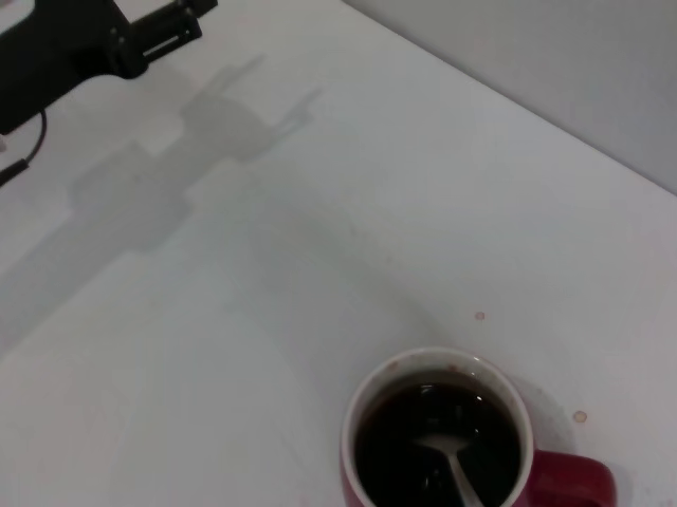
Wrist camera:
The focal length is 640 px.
Operator: From the red cup at x=366, y=402, how far is the point at x=131, y=99? I need it in cm.
Robot: 35
Operator: Looking at this photo, what's the depth of the point at x=131, y=99? I need it in cm.
Robot: 52
Operator: Figure out whether the red cup at x=366, y=402 or the point at x=397, y=290 is nearer the camera.
Robot: red cup at x=366, y=402
Operator: How far apart, point to point, are the point at x=436, y=69 and the point at x=416, y=340? I need it in cm.
Robot: 23
Operator: Now determine: the point at x=416, y=340 or the point at x=402, y=392, which is farther from the camera?
Robot: point at x=416, y=340
